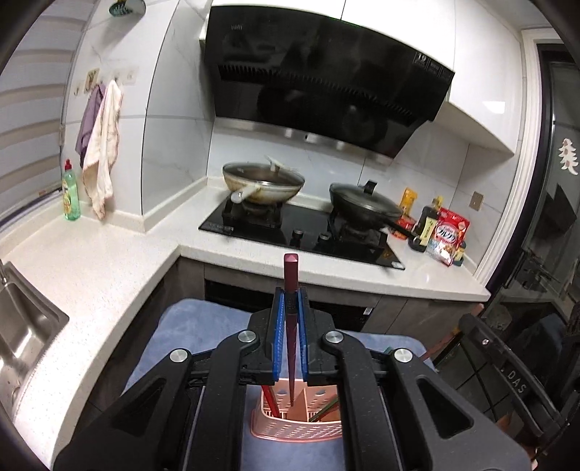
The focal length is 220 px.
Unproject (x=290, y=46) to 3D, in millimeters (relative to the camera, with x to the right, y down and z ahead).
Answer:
(0, -620, 540)

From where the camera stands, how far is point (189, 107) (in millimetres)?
676

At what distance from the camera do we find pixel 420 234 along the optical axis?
0.93m

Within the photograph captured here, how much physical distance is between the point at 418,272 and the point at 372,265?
0.734 feet

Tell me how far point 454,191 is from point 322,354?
1.48 meters

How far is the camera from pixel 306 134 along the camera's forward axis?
951 mm

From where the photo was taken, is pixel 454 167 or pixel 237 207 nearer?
pixel 237 207

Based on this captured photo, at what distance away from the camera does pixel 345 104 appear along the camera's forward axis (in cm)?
79.0

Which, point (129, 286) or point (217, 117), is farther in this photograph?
point (217, 117)

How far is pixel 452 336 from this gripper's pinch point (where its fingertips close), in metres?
0.17

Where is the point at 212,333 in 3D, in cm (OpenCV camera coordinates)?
(-17.1, 21.5, 43.4)

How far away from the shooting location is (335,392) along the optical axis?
0.27 metres

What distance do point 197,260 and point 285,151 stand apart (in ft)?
2.27

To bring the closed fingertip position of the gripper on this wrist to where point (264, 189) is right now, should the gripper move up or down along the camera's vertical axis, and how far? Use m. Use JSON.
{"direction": "up", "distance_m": 0.186}

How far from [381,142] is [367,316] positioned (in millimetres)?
761

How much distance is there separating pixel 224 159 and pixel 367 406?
117.2cm

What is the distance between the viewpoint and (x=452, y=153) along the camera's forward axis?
3.300 feet

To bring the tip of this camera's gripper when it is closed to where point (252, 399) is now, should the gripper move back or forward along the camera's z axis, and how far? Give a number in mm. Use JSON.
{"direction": "forward", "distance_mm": 192}

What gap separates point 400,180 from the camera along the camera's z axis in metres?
1.10

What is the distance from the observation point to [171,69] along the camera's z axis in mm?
459

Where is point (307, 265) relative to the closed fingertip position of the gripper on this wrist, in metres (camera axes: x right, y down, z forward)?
(0.052, 0.057, 0.533)

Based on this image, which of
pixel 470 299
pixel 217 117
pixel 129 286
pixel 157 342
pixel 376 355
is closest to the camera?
pixel 376 355

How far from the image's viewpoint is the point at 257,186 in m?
0.71

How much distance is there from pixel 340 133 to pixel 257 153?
0.41 m

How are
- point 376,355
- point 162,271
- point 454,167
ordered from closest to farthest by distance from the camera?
point 376,355 < point 162,271 < point 454,167

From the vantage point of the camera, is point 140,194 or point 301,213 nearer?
point 140,194

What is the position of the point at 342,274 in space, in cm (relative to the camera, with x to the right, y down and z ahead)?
(15.9, 12.1, 66.2)
